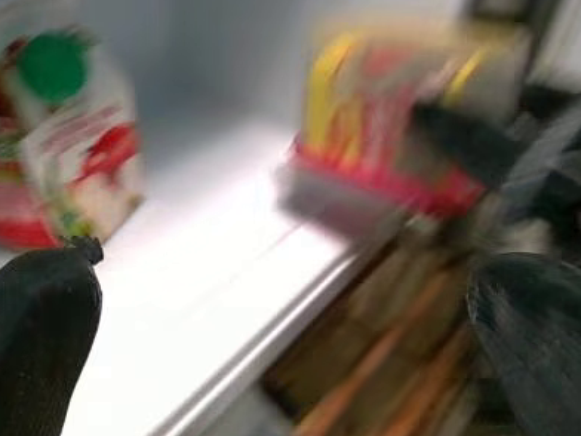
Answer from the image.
the spot at (470, 28) depth value: 302 mm
the spot at (194, 264) depth value: 313 mm
the spot at (193, 240) depth value: 326 mm
the spot at (52, 235) depth value: 281 mm
the spot at (277, 289) depth value: 314 mm
the spot at (58, 303) depth value: 78 mm
the spot at (415, 162) distance to camera: 276 mm
true distance the spot at (470, 28) to the spot at (194, 264): 181 mm
